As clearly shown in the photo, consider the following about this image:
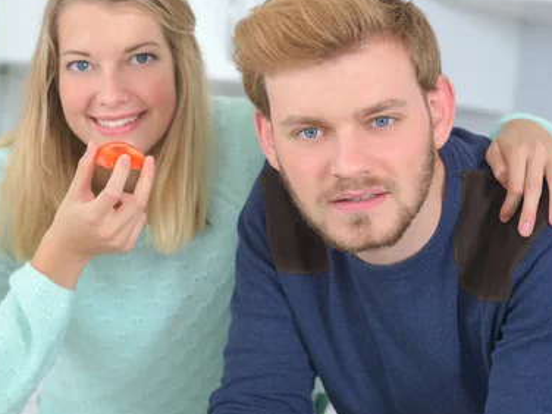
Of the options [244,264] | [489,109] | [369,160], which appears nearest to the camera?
[369,160]

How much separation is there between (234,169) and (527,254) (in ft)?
2.16

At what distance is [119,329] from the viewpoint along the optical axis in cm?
200

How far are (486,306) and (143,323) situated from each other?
653mm

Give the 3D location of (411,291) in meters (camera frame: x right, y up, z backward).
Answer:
(0.17, -0.11, -1.62)

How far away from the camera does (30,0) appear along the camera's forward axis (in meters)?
3.64

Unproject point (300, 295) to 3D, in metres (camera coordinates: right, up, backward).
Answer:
(0.03, -0.12, -1.74)

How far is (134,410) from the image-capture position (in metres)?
2.04

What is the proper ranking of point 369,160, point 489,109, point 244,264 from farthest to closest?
point 489,109 → point 244,264 → point 369,160

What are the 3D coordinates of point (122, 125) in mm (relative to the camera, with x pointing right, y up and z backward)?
(-232, 123, -1883)

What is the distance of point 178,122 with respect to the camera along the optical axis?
197 centimetres

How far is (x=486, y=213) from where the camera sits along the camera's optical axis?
1.60m

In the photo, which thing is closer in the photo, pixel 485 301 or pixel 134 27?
pixel 485 301

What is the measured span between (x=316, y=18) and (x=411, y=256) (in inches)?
12.9

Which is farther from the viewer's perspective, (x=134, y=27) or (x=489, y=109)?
(x=489, y=109)

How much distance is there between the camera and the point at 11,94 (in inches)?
168

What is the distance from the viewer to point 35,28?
3610mm

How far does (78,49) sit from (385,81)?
22.0 inches

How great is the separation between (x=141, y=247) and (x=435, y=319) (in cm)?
59

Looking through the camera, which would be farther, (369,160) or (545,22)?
(545,22)

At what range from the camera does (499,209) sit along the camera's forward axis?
160 centimetres

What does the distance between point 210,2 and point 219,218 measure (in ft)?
4.59

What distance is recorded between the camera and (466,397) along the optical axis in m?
1.67
